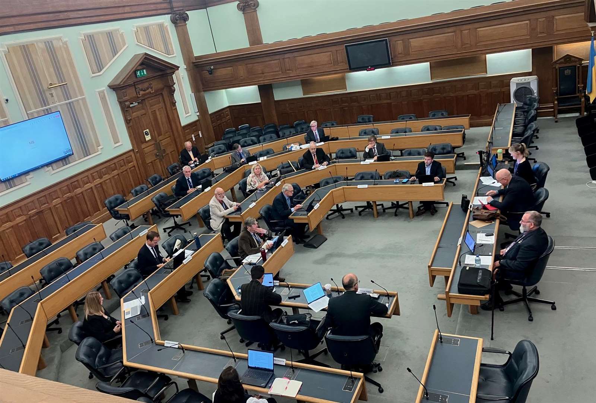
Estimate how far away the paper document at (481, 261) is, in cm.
557.0
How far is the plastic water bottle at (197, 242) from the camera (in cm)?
750.8
